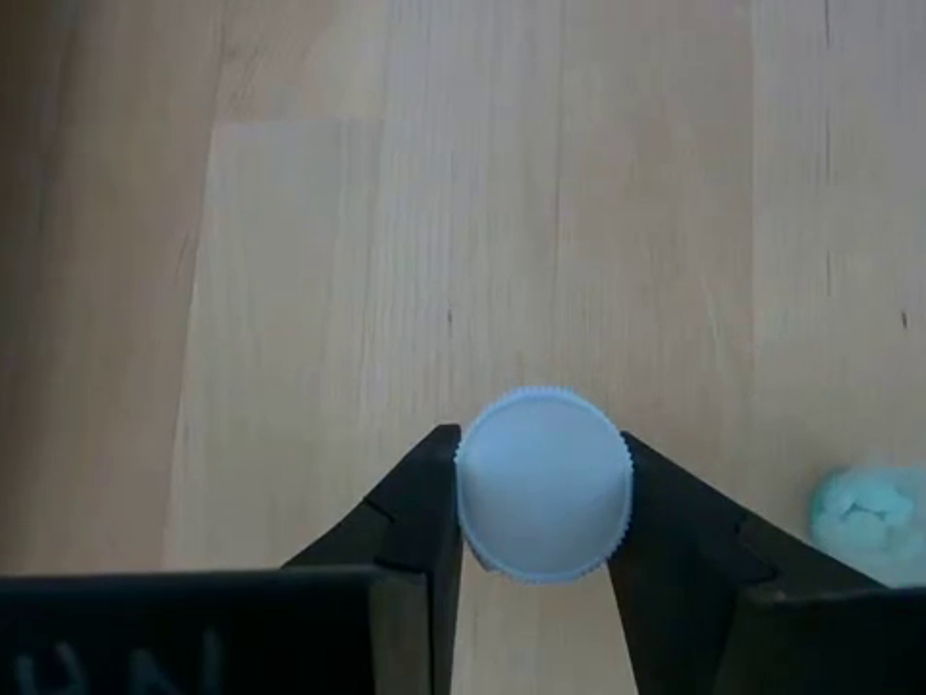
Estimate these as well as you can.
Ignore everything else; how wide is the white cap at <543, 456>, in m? 0.023 m.
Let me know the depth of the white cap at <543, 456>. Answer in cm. 8.7 cm.
